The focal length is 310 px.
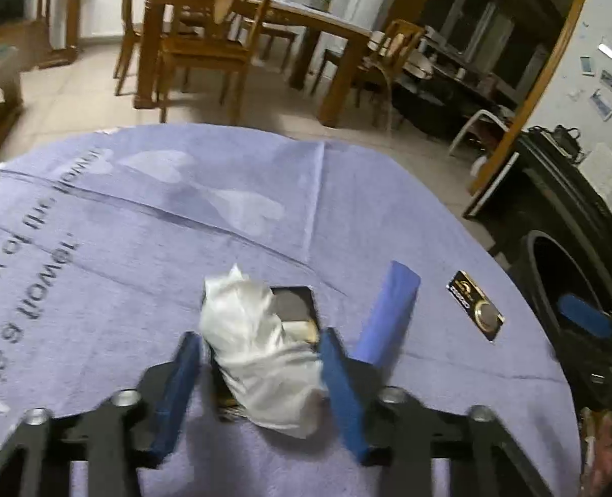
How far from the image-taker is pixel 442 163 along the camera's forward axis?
256.3cm

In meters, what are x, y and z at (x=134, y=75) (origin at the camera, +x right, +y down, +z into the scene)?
(-1.210, -1.309, 1.799)

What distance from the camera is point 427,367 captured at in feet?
0.537

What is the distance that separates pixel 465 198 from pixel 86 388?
2.627 metres

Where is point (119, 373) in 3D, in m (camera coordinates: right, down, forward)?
(-0.074, 0.051, 0.103)

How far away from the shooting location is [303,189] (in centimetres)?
22.7

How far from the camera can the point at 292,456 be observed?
0.108 meters

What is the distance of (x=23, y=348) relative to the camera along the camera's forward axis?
8.6cm

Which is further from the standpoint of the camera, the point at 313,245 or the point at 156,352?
the point at 313,245

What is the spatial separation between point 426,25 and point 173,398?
461.2cm

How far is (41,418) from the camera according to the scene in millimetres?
50

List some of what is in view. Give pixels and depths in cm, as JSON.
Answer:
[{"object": "crumpled white tissue", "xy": [262, 354], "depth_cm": 10.5}, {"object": "blue wrapper", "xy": [389, 318], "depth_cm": 17.1}, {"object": "dark flat packet", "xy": [298, 308], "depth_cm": 15.8}, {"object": "battery blister card", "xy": [476, 310], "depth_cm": 20.8}]

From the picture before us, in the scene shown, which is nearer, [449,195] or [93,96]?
[93,96]

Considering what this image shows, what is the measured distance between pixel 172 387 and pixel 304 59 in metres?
2.826

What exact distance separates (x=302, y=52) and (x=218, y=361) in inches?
110.18

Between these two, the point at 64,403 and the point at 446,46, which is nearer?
the point at 64,403

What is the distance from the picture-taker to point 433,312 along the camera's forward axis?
7.64 inches

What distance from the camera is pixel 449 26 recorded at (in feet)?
10.699
